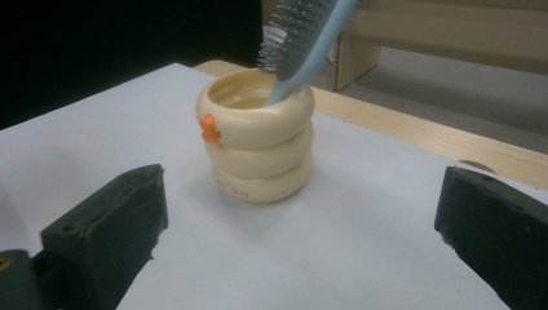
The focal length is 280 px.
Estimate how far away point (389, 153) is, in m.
0.318
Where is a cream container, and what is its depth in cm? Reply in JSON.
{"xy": [257, 137], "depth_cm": 21.7}
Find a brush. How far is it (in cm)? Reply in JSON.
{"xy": [303, 31], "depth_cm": 20.2}
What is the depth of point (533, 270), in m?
0.062
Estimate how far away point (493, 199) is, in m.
0.069
